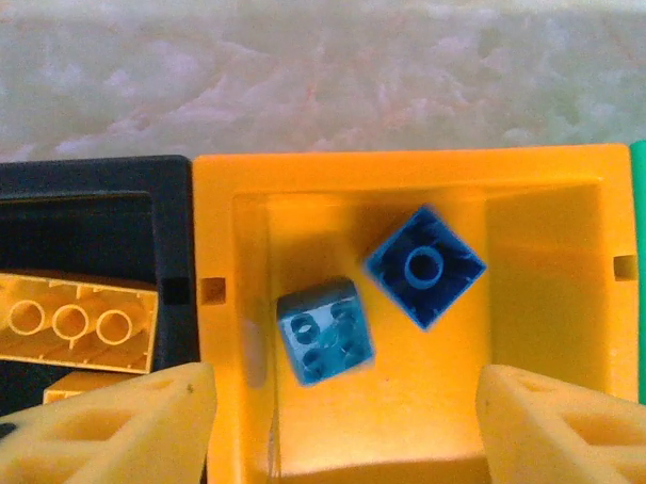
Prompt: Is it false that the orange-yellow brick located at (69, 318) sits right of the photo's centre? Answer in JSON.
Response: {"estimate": "yes"}

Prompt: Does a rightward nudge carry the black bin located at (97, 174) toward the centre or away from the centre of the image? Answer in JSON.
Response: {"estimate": "toward the centre"}

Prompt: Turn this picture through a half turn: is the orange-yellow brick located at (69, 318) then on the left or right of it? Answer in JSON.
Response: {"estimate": "right"}

